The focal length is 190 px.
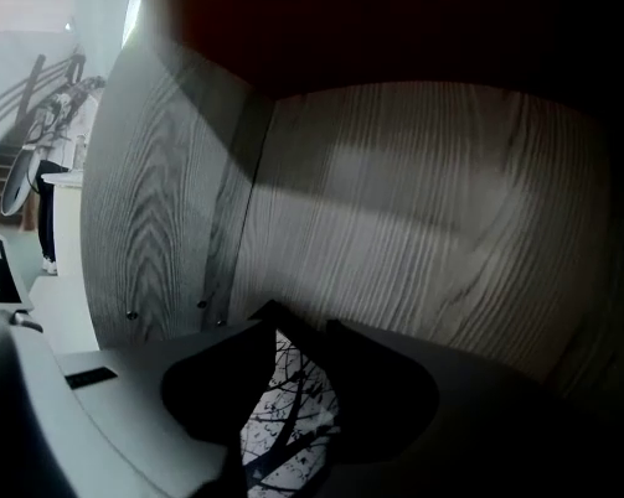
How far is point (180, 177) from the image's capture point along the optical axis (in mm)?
113

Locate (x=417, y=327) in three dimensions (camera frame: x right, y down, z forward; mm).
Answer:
(55, 42, 90)

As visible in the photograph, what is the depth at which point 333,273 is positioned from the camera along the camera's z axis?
119 mm

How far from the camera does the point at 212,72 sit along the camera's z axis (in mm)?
93

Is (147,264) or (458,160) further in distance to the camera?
(147,264)

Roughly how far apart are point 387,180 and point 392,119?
3.8 centimetres

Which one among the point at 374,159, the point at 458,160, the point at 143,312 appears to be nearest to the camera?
the point at 458,160

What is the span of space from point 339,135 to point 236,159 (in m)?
0.090

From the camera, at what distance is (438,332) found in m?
0.084

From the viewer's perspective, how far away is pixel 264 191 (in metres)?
0.156

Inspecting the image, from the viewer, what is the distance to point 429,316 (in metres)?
0.086

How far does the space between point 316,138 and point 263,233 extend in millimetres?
89

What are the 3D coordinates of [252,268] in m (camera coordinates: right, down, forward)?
(-0.055, 0.018, 0.168)

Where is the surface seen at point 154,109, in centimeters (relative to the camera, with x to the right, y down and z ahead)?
(-10.3, -8.9, 7.8)

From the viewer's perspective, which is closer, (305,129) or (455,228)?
(455,228)

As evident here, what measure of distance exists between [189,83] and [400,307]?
0.198 m

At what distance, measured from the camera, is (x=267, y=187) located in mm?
154

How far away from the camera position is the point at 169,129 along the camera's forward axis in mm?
92

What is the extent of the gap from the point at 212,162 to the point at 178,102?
0.053 meters

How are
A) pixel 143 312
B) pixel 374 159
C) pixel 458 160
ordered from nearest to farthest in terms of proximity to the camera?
1. pixel 458 160
2. pixel 374 159
3. pixel 143 312

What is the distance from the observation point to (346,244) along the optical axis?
11.2 cm

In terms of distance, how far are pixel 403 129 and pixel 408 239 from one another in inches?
2.42
